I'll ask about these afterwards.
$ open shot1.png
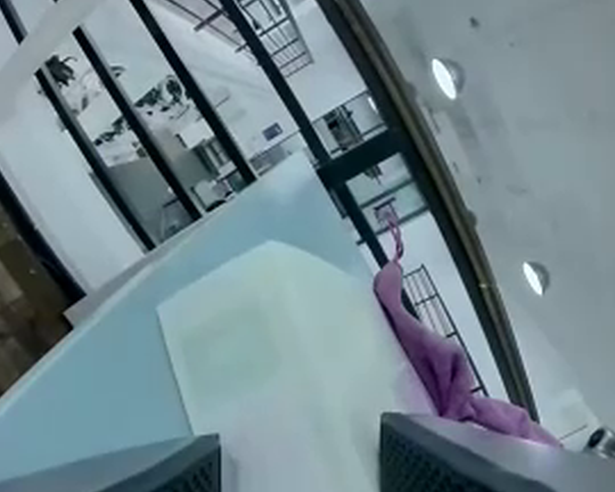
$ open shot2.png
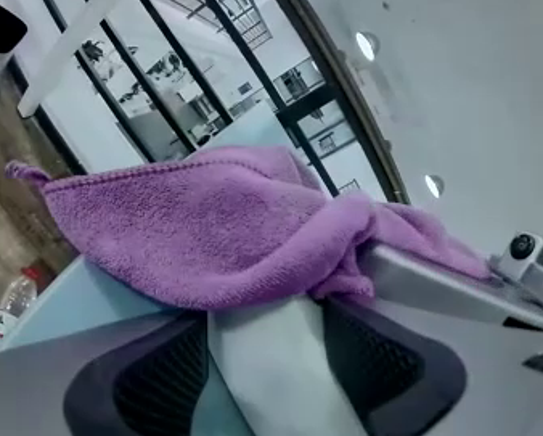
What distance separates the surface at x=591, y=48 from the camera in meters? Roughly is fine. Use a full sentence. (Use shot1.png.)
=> The surface at x=591, y=48 sits 2.4 m from the camera.
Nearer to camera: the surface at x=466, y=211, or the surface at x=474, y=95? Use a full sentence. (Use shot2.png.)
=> Of the surface at x=466, y=211 and the surface at x=474, y=95, nearest the camera position is the surface at x=474, y=95.
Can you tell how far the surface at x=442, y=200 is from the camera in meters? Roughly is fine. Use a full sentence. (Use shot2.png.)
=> Along the camera's viewing axis, the surface at x=442, y=200 is 5.2 m out.
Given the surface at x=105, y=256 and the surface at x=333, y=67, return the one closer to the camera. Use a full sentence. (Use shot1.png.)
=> Comparing the surface at x=105, y=256 and the surface at x=333, y=67, the smaller distance from the camera belongs to the surface at x=105, y=256.
